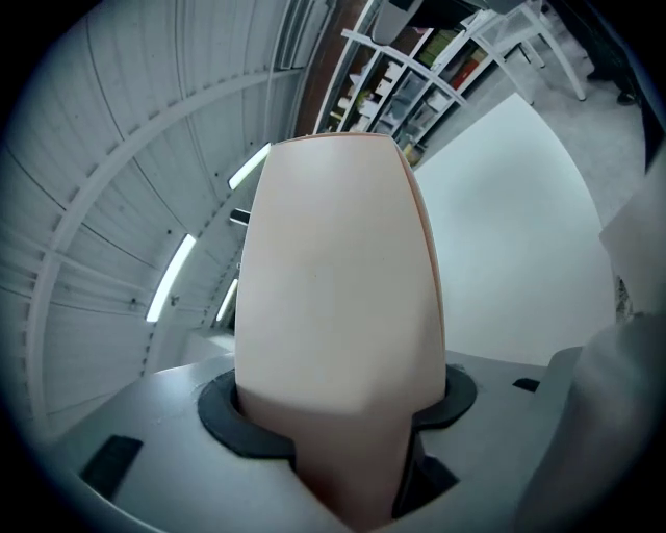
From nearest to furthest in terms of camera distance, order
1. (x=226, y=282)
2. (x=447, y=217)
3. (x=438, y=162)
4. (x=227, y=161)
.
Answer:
(x=447, y=217) < (x=438, y=162) < (x=227, y=161) < (x=226, y=282)

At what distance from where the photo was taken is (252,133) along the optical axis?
7.553ft

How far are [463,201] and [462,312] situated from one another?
0.228 m

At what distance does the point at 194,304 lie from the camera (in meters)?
2.787

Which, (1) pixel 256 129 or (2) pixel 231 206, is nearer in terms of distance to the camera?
(1) pixel 256 129

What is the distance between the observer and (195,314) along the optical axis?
2930 mm

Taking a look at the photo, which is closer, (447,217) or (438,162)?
(447,217)

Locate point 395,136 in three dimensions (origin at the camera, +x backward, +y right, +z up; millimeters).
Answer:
(-2195, 1010, 2245)

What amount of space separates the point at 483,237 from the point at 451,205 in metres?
0.129

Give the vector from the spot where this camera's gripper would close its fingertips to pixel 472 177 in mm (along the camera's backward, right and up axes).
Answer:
(-139, 282, 243)

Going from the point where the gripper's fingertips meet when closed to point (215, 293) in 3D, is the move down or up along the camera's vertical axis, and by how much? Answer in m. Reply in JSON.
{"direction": "down", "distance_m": 0.732}

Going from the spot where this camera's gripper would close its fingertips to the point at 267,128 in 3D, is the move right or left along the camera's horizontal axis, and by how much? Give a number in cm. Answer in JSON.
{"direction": "left", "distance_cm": 155.2}

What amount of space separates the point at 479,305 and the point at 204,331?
16.792 feet

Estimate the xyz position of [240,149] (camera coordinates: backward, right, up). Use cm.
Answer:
(-228.3, -183.0, 219.4)

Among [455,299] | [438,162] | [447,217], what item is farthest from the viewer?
[438,162]

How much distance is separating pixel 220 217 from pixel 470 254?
150.07 inches

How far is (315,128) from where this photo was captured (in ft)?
8.146

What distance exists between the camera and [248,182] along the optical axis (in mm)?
3175

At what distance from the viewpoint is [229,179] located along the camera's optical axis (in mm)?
2038

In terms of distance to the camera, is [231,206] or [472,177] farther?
[231,206]

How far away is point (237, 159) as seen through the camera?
93.90 inches

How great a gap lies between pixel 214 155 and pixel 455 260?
123.20 inches

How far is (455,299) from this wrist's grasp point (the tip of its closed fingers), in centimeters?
23.7

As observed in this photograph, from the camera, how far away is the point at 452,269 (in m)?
0.263

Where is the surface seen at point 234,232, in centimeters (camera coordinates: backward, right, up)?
(-366.4, -272.1, 86.6)

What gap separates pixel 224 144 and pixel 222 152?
141mm

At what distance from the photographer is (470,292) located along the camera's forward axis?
0.694 feet
